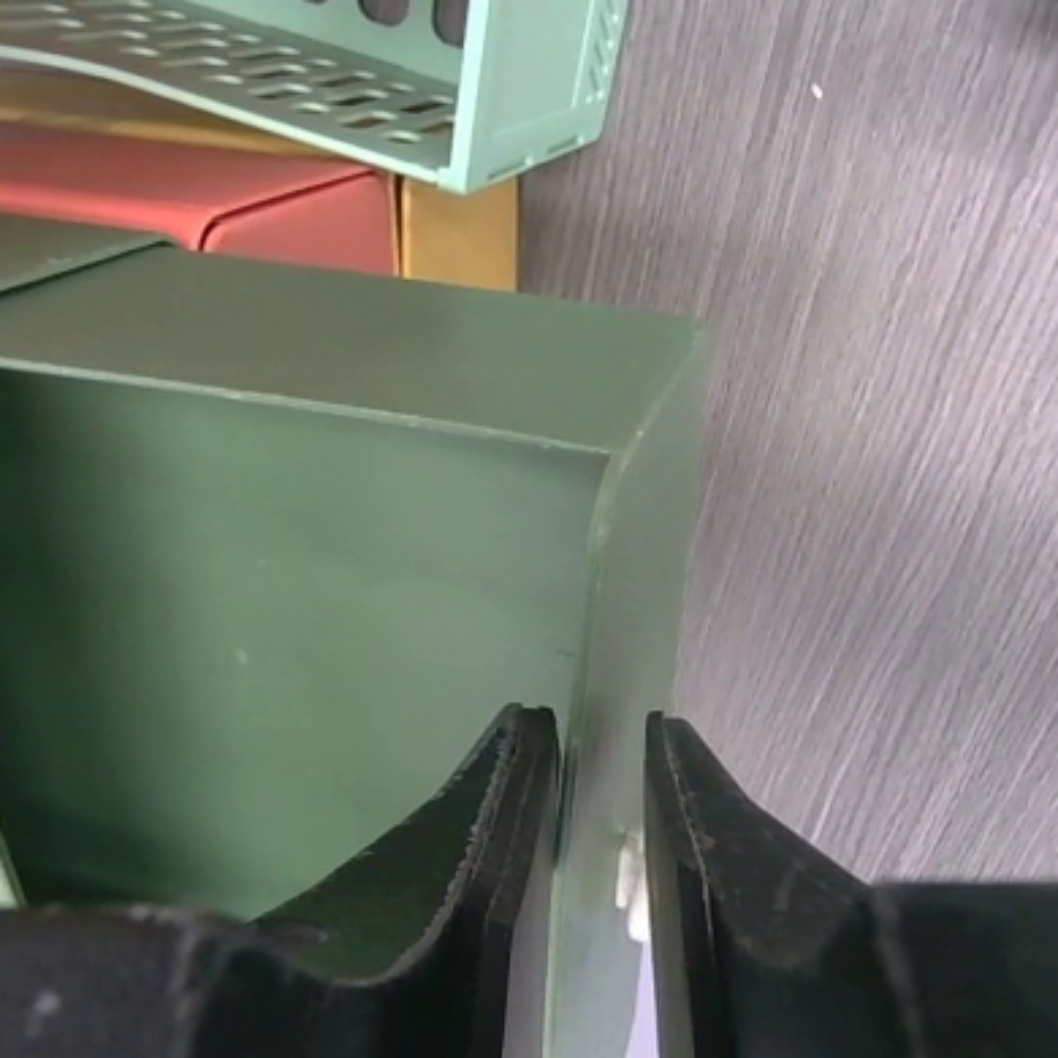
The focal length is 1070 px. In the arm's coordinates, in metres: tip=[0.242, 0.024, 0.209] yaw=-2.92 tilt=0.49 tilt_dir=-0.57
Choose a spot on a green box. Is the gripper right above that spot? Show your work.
Green box: pixel (166, 554)
Where the gripper would land: (839, 338)
Offset right in the image ≈ -0.100 m
Offset up in the image ≈ -0.005 m
Image right, in the arm's axes = (cos(yaw), sin(yaw)) = (cos(-2.92), sin(-2.92)) = (-0.976, -0.220)
Image up, in the arm's axes = (-sin(yaw), cos(yaw)) = (0.220, -0.976)
Move = offset right * image right + offset up * image up = -0.100 * (-0.976, -0.220) + (-0.005) * (0.220, -0.976) = (0.097, 0.027) m
New position = tip + move = (0.242, 0.024) + (0.097, 0.027) = (0.339, 0.051) m
Length of the move = sqrt(0.097^2 + 0.027^2) = 0.101 m
Lined up (within 0.02 m)? 0.101 >= 0.02, so no
